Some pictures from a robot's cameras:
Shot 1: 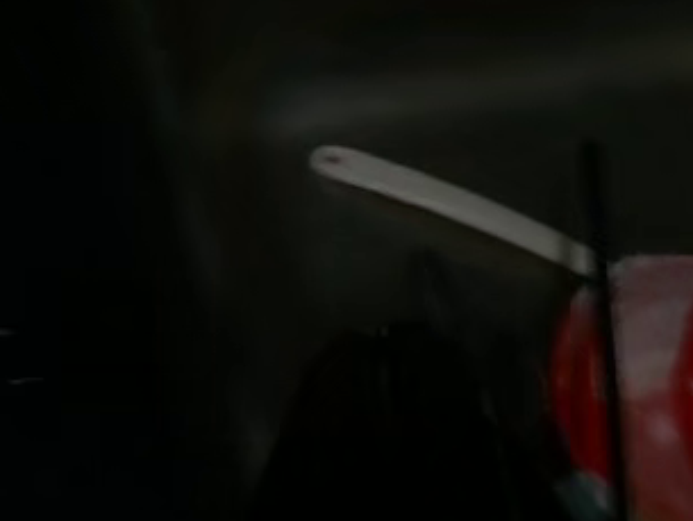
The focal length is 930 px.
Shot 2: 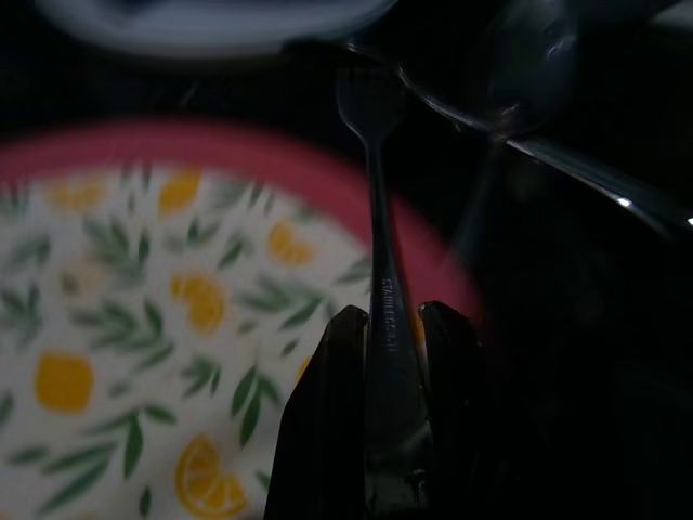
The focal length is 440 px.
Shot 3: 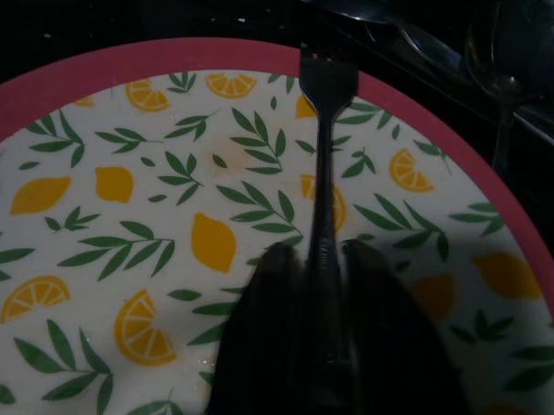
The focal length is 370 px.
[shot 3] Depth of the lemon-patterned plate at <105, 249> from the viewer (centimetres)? 10.7
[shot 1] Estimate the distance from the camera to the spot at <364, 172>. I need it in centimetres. 38.1
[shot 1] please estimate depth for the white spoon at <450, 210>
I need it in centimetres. 37.9
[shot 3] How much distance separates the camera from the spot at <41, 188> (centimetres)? 11.3
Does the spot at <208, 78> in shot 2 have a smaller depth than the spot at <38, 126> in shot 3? No.
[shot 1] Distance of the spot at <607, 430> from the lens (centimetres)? 27.9
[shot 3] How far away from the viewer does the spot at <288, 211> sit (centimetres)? 12.0
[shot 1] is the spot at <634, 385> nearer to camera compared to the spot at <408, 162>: Yes.
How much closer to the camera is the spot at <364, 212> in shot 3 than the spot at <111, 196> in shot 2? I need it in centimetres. 2.7
